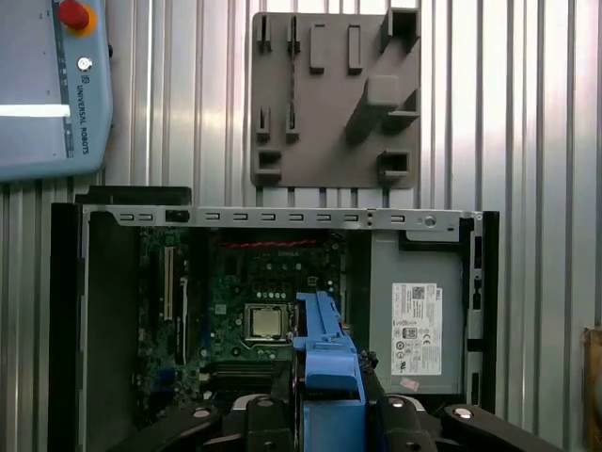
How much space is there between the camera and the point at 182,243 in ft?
1.464

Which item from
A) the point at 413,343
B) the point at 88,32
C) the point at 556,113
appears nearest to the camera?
the point at 413,343

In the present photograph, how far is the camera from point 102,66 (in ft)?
1.383

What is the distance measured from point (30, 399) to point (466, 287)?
53.2cm

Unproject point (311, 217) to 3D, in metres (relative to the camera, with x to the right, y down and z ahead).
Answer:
(0.008, -0.010, 0.297)

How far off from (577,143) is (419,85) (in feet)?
0.711

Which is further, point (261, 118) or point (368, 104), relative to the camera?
point (261, 118)

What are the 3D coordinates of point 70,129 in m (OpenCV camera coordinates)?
(-0.268, -0.117, 0.426)

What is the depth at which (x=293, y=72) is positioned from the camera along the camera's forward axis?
45.6cm

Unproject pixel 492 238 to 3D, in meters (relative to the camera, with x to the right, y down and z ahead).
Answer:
(0.155, 0.007, 0.301)

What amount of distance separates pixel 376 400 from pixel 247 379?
356 mm

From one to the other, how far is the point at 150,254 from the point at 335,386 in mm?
371

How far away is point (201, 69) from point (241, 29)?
0.071 metres

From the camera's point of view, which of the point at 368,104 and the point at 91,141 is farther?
the point at 91,141

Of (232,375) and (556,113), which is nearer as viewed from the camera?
(232,375)

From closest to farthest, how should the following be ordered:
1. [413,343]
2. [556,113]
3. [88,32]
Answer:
[413,343] → [88,32] → [556,113]

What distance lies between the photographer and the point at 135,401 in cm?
43.8

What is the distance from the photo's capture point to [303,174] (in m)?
0.458

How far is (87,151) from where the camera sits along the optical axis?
42.3 cm

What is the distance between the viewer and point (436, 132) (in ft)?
1.542

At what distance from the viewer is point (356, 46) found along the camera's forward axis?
1.481 feet

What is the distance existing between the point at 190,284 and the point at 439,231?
0.246 meters

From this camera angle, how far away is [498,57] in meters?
0.472
